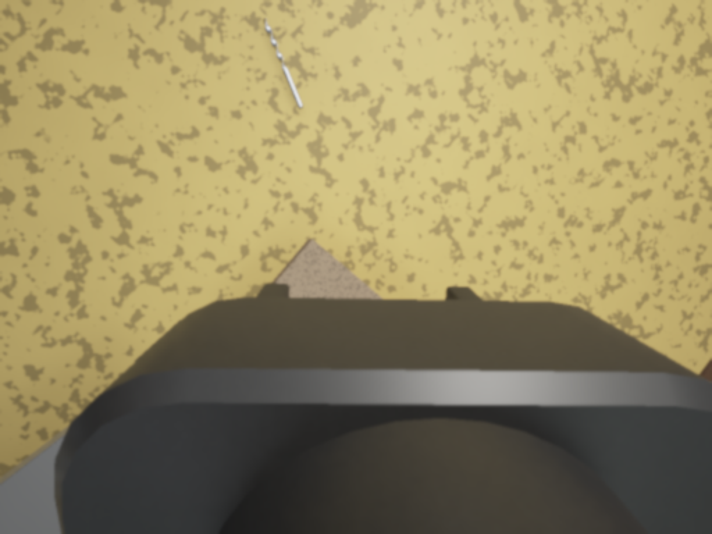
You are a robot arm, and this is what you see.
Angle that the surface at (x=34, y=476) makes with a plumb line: 90 deg
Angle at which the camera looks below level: 79 deg
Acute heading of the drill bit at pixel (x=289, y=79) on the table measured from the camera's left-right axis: 67 deg
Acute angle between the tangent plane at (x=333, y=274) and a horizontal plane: 0 deg
